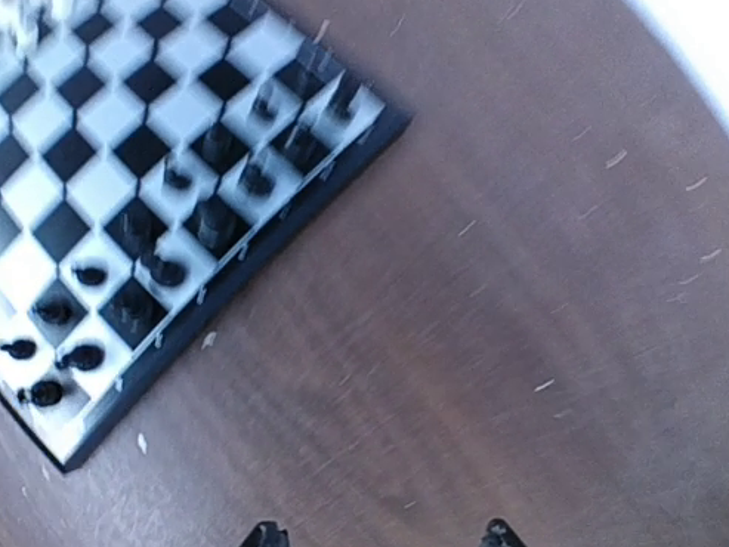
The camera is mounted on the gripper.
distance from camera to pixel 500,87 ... 31.9 centimeters
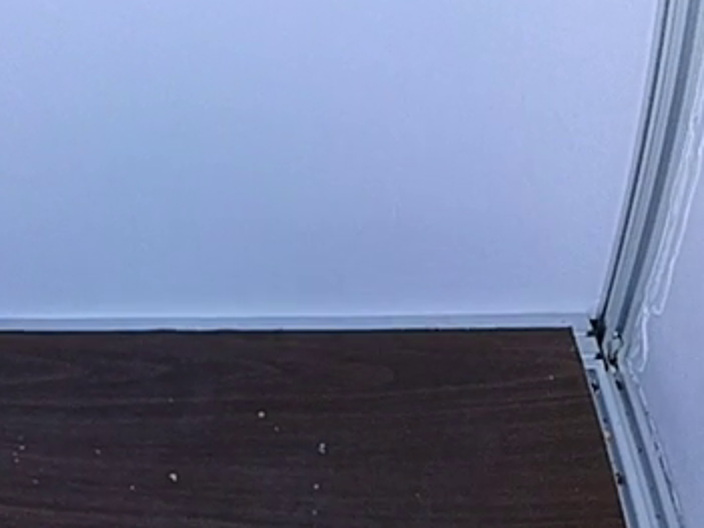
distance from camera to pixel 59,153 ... 52.7 centimeters
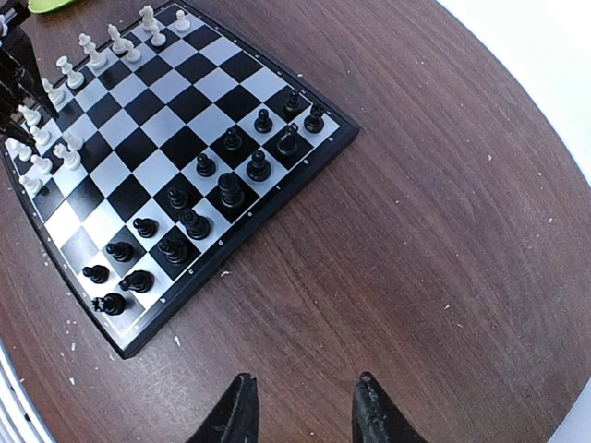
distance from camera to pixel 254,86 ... 27.0 centimeters
